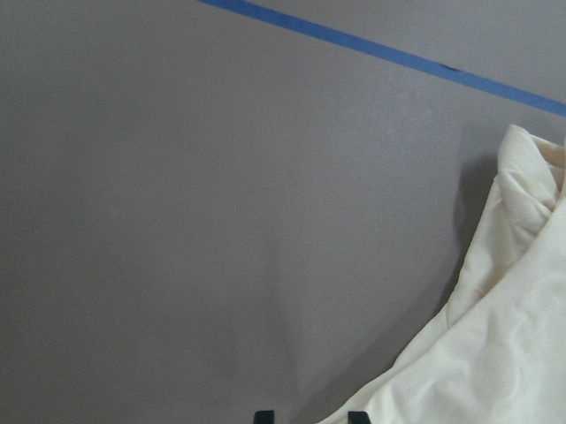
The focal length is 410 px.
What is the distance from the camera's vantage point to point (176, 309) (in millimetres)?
189

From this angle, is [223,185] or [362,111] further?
[362,111]

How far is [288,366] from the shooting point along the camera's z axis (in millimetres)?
191

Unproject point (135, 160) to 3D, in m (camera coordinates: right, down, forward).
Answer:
(-0.073, -0.027, 0.204)

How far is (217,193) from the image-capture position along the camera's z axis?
0.681 ft

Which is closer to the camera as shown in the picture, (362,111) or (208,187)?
(208,187)

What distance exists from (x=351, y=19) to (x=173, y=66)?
112 millimetres

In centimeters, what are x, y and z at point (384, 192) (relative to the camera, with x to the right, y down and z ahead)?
(5.5, -1.2, 22.5)

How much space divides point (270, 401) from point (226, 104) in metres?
0.151

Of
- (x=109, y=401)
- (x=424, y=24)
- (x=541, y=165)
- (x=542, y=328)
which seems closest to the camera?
(x=109, y=401)

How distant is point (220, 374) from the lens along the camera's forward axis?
184 mm

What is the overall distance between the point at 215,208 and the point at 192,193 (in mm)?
13

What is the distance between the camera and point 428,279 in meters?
0.215

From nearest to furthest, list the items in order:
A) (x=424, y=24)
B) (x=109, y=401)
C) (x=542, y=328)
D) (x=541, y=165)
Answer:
(x=109, y=401)
(x=542, y=328)
(x=541, y=165)
(x=424, y=24)

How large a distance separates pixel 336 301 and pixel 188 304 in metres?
0.071

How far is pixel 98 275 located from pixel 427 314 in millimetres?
161

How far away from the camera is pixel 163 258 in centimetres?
19.4

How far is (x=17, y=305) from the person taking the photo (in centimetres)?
17.7

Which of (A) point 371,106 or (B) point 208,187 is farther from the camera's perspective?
(A) point 371,106

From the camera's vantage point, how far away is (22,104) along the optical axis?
20.2cm

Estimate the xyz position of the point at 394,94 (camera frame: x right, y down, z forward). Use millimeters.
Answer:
(66, -71, 242)

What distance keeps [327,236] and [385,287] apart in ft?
0.128

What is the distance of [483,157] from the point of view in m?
0.243
